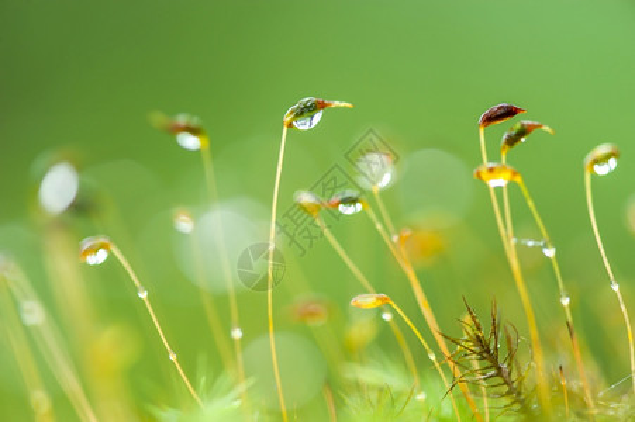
### How far away does the curved stem at pixel (563, 298) sit from the point where this was shot?
Somewhere near 5.3 cm.

### What is the length of the curved stem at pixel (563, 298) at its widest or tallest, whichever is longer?
I'd say 1.4 cm.

